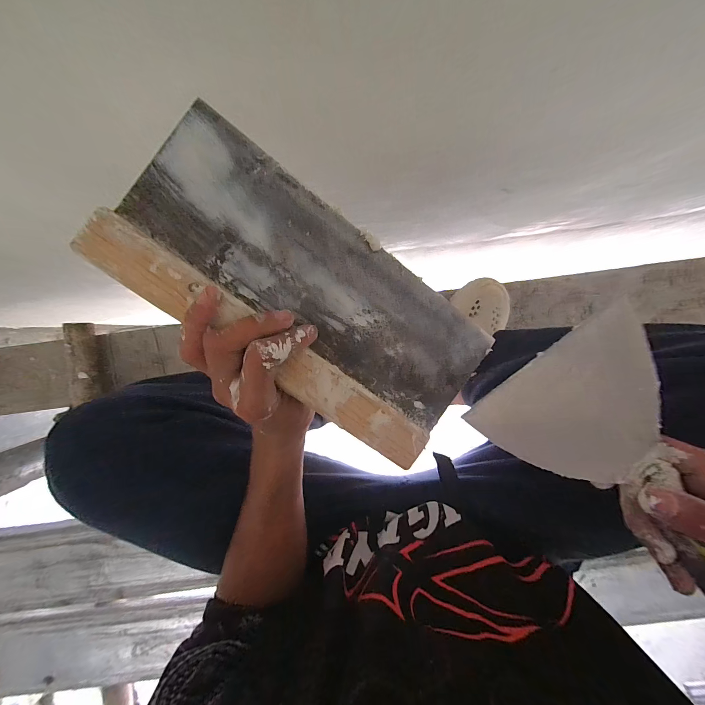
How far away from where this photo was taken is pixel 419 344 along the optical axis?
0.22 meters

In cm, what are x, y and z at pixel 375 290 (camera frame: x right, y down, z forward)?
(1.6, -4.3, 20.7)

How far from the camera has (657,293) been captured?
0.62 meters

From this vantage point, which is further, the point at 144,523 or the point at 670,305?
the point at 670,305

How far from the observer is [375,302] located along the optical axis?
0.21 meters

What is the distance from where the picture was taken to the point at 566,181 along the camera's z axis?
533mm

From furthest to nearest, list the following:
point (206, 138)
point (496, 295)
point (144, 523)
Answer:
1. point (496, 295)
2. point (144, 523)
3. point (206, 138)

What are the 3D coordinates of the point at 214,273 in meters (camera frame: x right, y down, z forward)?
(-0.086, -0.050, 0.189)

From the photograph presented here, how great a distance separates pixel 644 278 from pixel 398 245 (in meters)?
0.50

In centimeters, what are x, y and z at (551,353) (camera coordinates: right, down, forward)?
(13.2, 0.0, 20.0)

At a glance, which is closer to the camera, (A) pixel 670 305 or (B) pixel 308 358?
(B) pixel 308 358

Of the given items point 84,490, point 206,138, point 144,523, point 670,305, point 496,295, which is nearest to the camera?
point 206,138

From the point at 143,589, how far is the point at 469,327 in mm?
743

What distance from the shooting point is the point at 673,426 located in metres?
0.33

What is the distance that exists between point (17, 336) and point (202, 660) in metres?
1.57

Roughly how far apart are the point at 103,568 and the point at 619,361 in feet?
2.69

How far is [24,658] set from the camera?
1.881ft

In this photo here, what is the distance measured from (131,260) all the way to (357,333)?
0.14 metres

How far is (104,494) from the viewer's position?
0.820 ft

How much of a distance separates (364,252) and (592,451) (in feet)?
0.65

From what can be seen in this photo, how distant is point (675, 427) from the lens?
1.061ft

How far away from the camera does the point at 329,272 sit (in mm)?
202

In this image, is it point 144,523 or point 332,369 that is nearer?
point 332,369
